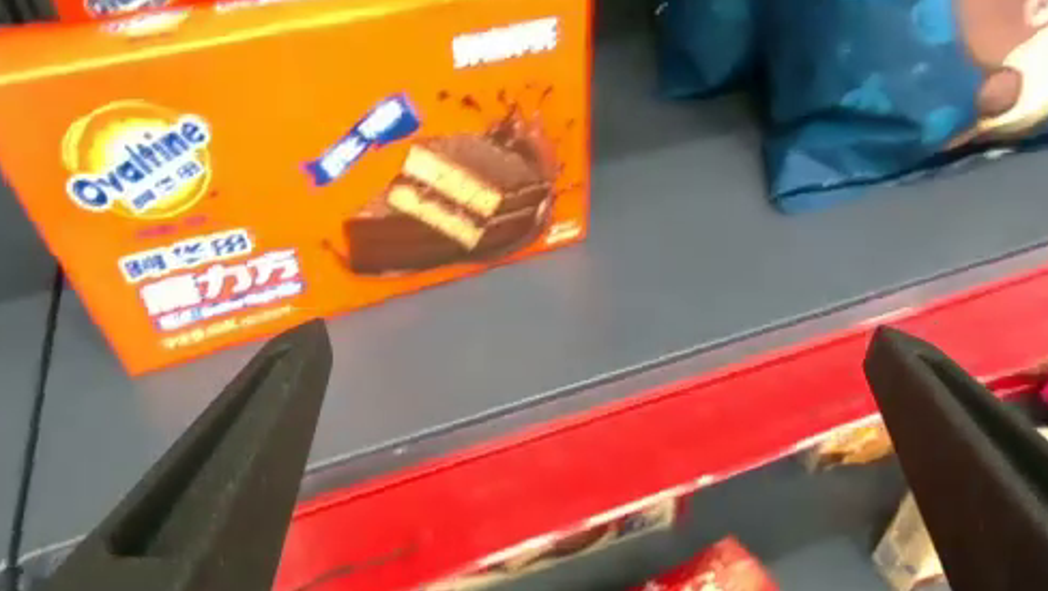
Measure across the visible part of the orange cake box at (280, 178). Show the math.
Actual span ~ 18.2 cm
Edges: (5, 178), (589, 178)
Span in the image = 589 - 5 = 584 px
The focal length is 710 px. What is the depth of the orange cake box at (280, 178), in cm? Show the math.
Distance = focal length * actual span / span in the image = 710 * 18.2 / 584 = 22.1 cm
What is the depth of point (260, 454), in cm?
9.1
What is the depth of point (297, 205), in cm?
22.9
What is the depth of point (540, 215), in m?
0.273
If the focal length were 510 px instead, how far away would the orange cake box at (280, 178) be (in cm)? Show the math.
Distance = focal length * actual span / span in the image = 510 * 18.2 / 584 = 15.9 cm
